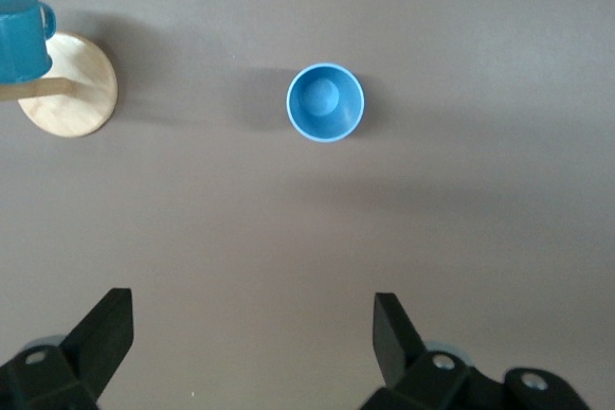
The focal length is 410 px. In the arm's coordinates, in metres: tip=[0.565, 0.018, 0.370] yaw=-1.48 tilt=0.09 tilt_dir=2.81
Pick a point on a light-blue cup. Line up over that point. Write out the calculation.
Light-blue cup: at (6, 25)
Where the gripper would land: (282, 158)
Offset right in the image ≈ -0.236 m
Offset up in the image ≈ 0.150 m
Image right, in the arm's axes = (cos(yaw), sin(yaw)) = (cos(-1.48), sin(-1.48)) = (0.091, -0.996)
Image up, in the arm's axes = (-sin(yaw), cos(yaw)) = (0.996, 0.091)
Move = offset right × image right + offset up × image up = -0.236 × (0.091, -0.996) + 0.150 × (0.996, 0.091) = (0.128, 0.249) m
New position = tip + move = (0.565, 0.018) + (0.128, 0.249) = (0.693, 0.267) m
Length of the move = √(0.128² + 0.249²) = 0.280 m
Lined up already (within 0.02 m)? 0.280 ≥ 0.02, so no
